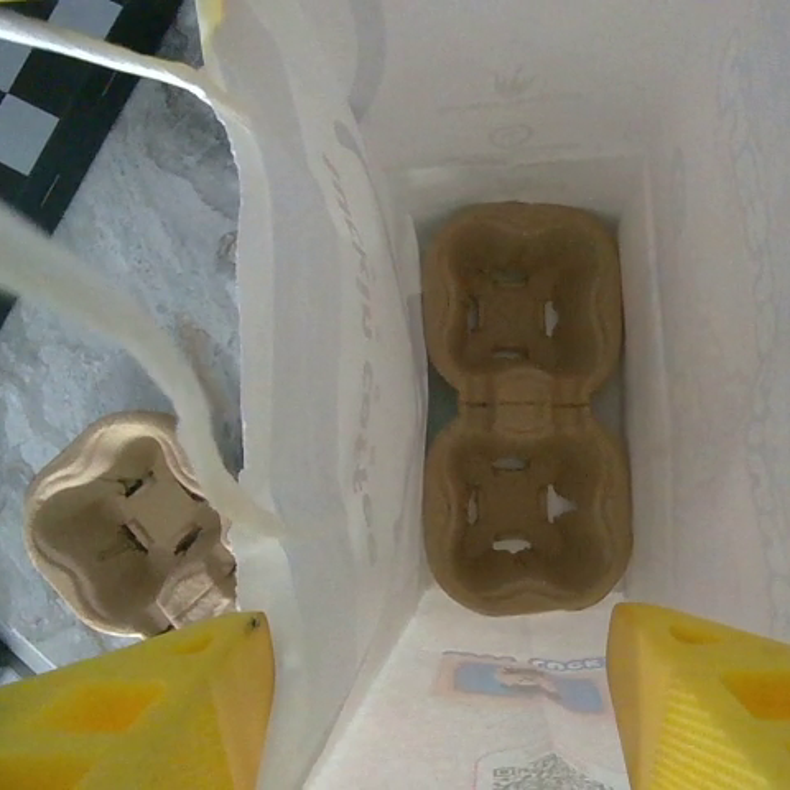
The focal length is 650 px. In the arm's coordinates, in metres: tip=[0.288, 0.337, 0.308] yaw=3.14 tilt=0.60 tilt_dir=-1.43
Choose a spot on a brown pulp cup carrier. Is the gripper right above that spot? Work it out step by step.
Brown pulp cup carrier: at (527, 519)
Spot straight below the gripper: (484, 531)
Gap right in the picture: about 0.024 m
Gap up in the picture: about 0.006 m
Picture right, in the arm's axes = (cos(yaw), sin(yaw)) = (cos(3.14), sin(3.14)) = (-1.000, 0.002)
Picture up, in the arm's axes = (-sin(yaw), cos(yaw)) = (-0.002, -1.000)
Move = gap right * picture right + gap up * picture up = 0.024 * (-1.000, 0.002) + 0.006 * (-0.002, -1.000) = (-0.024, -0.006) m
New position = tip + move = (0.288, 0.337) + (-0.024, -0.006) = (0.264, 0.331) m
Length of the move = sqrt((-0.024)^2 + (-0.006)^2) = 0.025 m
Lined up (within 0.02 m)? 0.025 >= 0.02, so no
